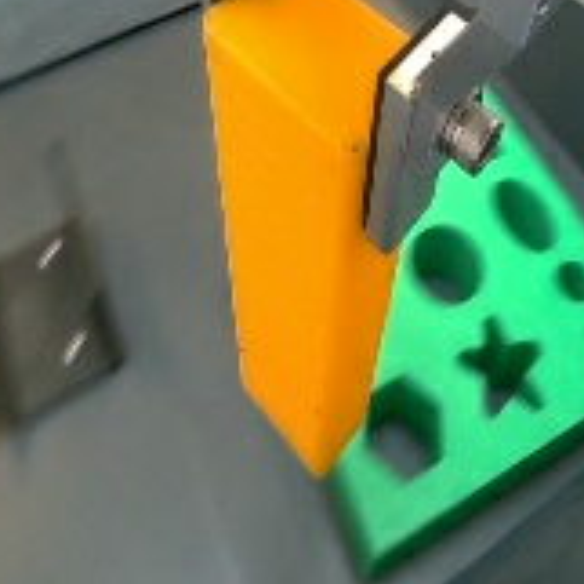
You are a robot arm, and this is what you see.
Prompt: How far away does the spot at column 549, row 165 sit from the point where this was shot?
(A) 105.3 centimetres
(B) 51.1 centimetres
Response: (B) 51.1 centimetres

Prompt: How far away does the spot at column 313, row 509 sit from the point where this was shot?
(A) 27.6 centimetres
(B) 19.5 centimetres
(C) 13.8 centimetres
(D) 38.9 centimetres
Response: (D) 38.9 centimetres

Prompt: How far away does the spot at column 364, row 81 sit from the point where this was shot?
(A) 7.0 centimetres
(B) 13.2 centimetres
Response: (B) 13.2 centimetres

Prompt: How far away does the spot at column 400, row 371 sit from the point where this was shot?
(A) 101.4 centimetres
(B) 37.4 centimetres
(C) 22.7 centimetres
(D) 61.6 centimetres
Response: (B) 37.4 centimetres

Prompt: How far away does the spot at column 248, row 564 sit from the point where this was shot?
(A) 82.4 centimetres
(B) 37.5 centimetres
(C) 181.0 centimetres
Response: (B) 37.5 centimetres

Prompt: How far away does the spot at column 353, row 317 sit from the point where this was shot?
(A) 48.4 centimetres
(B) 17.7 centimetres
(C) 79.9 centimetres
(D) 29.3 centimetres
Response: (B) 17.7 centimetres

